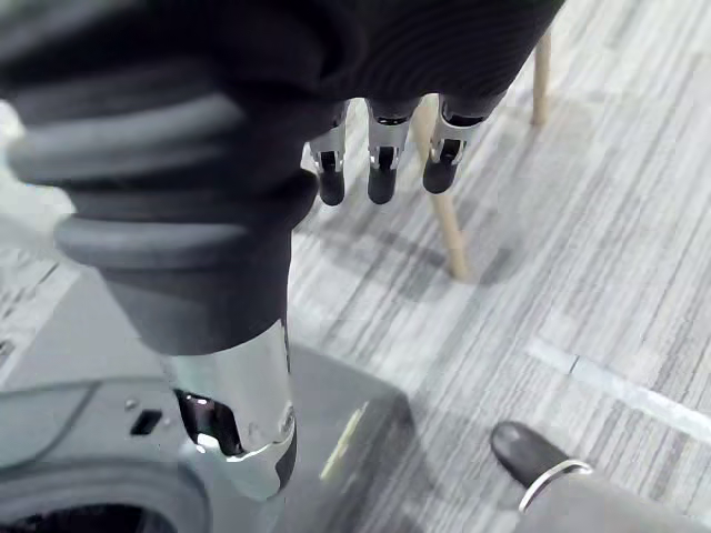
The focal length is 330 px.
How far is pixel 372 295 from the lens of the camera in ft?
2.215

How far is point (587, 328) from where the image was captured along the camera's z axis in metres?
0.525

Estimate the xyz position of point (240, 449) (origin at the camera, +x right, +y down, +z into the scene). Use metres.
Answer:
(-0.022, 0.035, 0.070)

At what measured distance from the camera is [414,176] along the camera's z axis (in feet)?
2.424

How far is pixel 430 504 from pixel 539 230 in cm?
49.2

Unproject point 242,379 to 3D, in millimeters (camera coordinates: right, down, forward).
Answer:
(-20, 19, 64)

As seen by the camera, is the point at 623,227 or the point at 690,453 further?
the point at 623,227

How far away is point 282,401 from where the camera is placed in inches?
2.89

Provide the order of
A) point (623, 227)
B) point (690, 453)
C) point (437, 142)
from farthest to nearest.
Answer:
point (623, 227) > point (690, 453) > point (437, 142)

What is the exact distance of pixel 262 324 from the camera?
6.2cm

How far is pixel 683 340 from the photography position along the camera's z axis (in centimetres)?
47.7

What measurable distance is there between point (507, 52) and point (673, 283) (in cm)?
65.1

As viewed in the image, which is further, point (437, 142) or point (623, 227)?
point (623, 227)

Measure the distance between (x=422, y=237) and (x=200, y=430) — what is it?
646 millimetres

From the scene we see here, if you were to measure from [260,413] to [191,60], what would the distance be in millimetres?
61

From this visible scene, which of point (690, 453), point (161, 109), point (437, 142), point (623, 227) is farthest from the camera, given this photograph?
point (623, 227)

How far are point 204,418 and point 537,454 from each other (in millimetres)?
560

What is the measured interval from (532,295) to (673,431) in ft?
0.824

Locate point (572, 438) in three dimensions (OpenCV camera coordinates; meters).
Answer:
(0.328, 0.229, 0.482)

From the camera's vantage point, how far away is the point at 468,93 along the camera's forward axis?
0.230 ft

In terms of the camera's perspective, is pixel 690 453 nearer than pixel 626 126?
Yes

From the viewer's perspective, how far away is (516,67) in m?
0.067

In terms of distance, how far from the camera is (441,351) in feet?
1.926
